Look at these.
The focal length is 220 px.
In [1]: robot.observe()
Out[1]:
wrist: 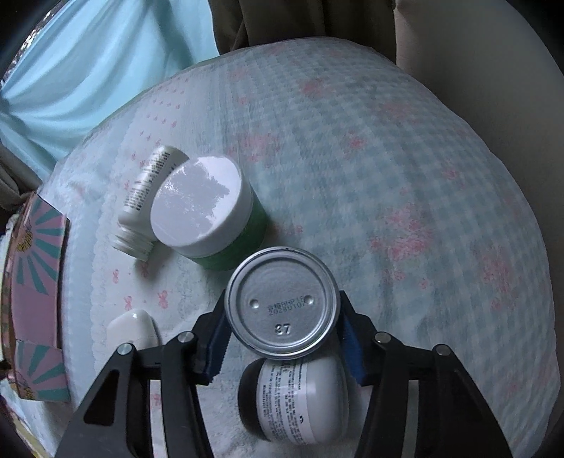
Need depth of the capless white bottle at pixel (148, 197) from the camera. 150mm
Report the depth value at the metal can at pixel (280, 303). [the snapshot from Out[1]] 90mm
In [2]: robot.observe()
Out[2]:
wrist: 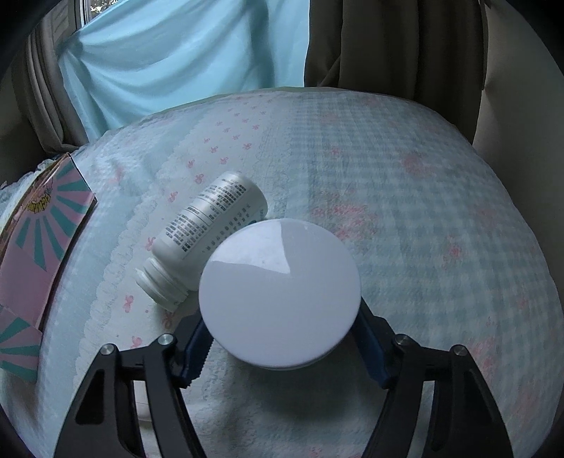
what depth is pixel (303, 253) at 87mm
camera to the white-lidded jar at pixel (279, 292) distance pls 79mm
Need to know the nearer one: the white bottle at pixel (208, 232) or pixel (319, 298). pixel (319, 298)
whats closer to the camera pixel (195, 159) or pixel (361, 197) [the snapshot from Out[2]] pixel (361, 197)
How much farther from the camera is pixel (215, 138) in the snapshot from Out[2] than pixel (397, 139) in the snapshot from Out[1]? 110mm
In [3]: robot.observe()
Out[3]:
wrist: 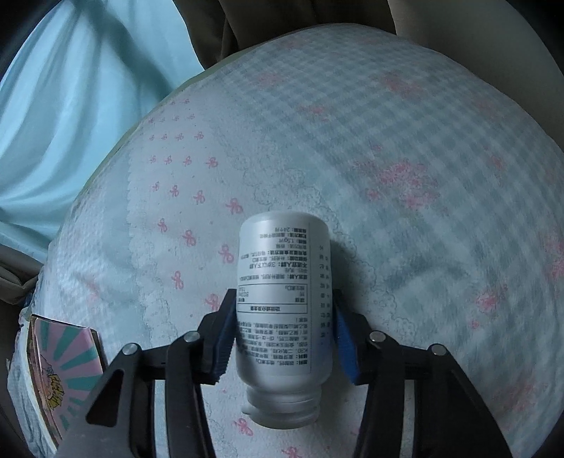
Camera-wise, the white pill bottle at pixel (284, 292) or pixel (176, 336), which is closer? the white pill bottle at pixel (284, 292)
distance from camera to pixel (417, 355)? 63mm
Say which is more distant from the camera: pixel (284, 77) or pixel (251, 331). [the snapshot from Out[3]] pixel (284, 77)
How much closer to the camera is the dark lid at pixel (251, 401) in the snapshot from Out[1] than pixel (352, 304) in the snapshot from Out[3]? 35mm
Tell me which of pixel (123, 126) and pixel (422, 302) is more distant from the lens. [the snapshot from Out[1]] pixel (123, 126)
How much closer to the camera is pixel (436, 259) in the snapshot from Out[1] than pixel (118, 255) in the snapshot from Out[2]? 50mm
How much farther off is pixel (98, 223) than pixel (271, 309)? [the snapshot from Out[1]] 116mm
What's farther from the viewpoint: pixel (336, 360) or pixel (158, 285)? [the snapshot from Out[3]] pixel (158, 285)
